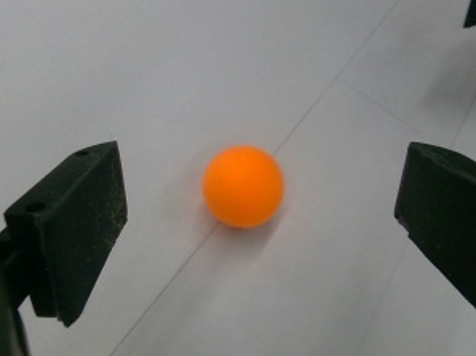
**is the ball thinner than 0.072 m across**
yes

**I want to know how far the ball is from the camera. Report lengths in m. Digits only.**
0.154

